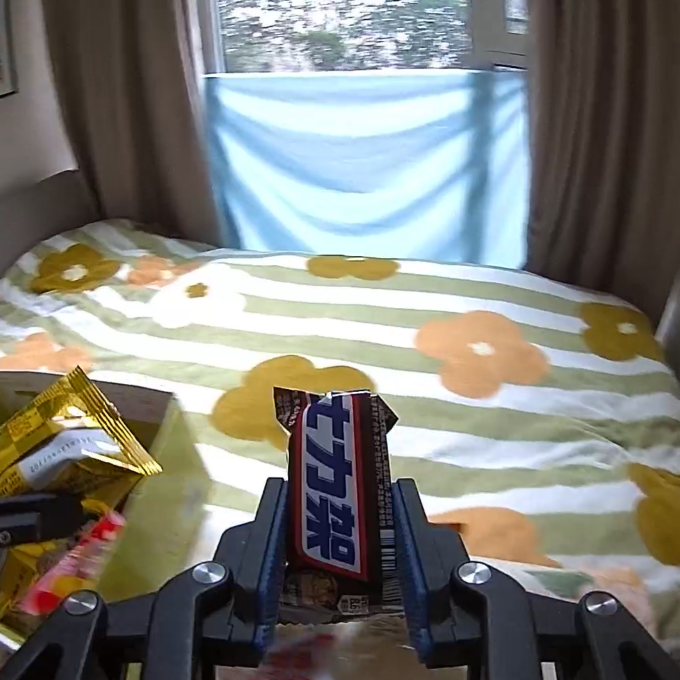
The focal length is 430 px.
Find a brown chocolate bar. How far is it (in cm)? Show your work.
Location: (342, 510)
Opposite edges: (288, 504), (391, 500)
Apparent size = sqrt((391 - 288)**2 + (504 - 500)**2) = 103 px
Real size ~ 2.8 cm
Distance from the camera = focal length * real size / apparent size = 430 * 2.8 / 103 = 11.7 cm
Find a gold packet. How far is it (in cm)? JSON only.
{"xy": [24, 447], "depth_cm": 14.7}
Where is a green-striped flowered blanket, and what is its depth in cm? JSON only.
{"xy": [546, 429], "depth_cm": 71.2}
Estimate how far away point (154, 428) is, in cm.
38.9
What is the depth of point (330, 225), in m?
1.460
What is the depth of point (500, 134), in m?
1.100
